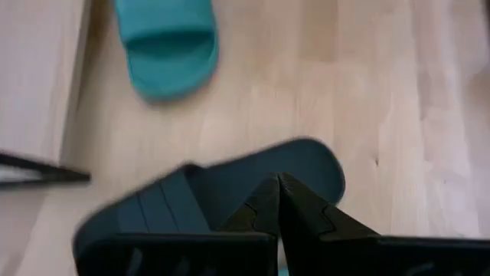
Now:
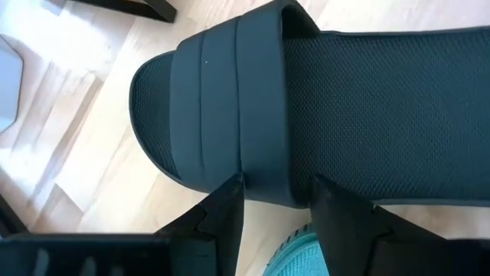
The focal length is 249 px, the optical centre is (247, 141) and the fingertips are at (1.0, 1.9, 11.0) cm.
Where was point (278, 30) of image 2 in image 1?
[185, 179]
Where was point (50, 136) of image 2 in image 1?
out of view
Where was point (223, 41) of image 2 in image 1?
[155, 195]
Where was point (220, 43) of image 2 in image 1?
[153, 196]
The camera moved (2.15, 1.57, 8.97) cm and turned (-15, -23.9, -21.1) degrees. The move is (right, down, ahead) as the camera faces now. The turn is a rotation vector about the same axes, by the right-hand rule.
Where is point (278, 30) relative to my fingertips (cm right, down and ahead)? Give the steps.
Match in image 1: (185, 179)
Lens distortion: small
Corrected for the turn = (185, 179) rotated by (15, 23.9, 21.1) degrees = (291, 108)
Shift in y = 108 - 30 = 78 px
Pixels from centre = 108 - 141 = -33 px
Depth = (focal length · move down - pixels from centre · move ahead) / shift = (249 · 1.57 - (-33) · 8.97) / 78 = (390.93 - (-296.01)) / 78 = 686.94 / 78 = 8.8 cm
Right of the camera = (x - centre x) · depth / focal length = (278 - 247) · 8.8 / 249 = 1.1 cm
Down from the camera = (y - centre y) · depth / focal length = (30 - 141) · 8.8 / 249 = -3.9 cm
From the fingertips = (right, down, depth) - fingertips = (1.1, -3.9, 8.8) - (1.0, 1.9, 11.0) = (0.1, -5.8, -2.2) cm
If I closed now, would that point be between the fingertips? no
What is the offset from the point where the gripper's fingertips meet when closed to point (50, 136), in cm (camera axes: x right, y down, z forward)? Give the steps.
Match in image 1: out of view, so can't triangulate
Depth ≈ 22.7 cm
Right of the camera ≈ -18.2 cm
Down from the camera ≈ -0.4 cm
From the fingertips = (right, down, depth) - fingertips = (-18.2, -0.4, 22.7) - (1.0, 1.9, 11.0) = (-19.2, -2.3, 11.7) cm
If I closed now, would that point be between the fingertips? no
